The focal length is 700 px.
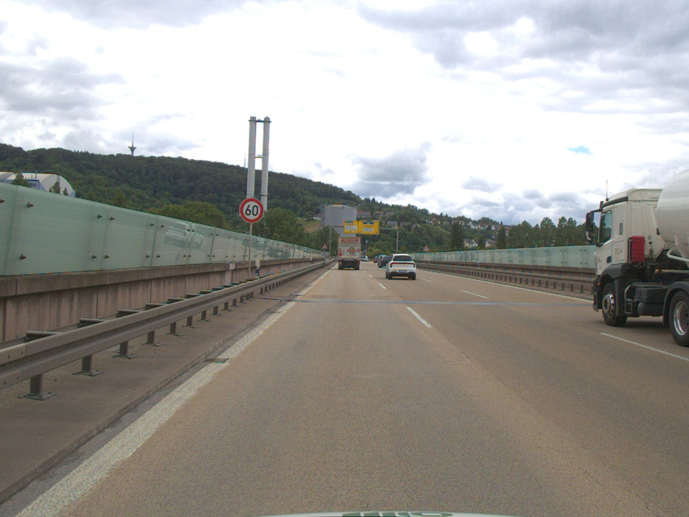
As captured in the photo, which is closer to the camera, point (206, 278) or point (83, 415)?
point (83, 415)

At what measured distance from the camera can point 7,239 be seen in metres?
7.96

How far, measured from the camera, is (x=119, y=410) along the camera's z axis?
6.58 metres

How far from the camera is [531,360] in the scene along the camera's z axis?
10.6 m

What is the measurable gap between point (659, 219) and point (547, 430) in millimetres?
9179

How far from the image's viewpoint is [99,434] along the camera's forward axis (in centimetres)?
601

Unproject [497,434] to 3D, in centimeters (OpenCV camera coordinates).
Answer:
(135, 148, 613)

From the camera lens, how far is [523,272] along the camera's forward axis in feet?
128

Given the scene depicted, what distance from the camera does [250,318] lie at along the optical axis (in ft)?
52.6

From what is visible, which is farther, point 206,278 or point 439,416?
point 206,278

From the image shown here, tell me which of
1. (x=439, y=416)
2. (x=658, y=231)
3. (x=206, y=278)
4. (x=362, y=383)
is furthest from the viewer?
(x=206, y=278)

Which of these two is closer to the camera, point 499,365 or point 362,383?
point 362,383

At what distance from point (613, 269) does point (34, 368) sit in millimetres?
13809

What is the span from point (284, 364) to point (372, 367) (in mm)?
1235

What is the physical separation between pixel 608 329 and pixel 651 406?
833 cm

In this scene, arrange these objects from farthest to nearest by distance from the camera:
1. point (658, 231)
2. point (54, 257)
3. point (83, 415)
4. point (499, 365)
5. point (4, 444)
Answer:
point (658, 231), point (499, 365), point (54, 257), point (83, 415), point (4, 444)

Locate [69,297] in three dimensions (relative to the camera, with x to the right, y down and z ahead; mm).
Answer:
(-3896, 534, 9966)

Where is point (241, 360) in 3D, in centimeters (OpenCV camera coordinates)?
(-152, 143, 1029)

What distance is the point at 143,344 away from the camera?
10.7 meters

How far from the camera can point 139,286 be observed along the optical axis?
13221 millimetres

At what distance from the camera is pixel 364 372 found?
9372 mm

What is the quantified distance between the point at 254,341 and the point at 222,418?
19.5 feet

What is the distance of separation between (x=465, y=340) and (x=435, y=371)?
3.66 m
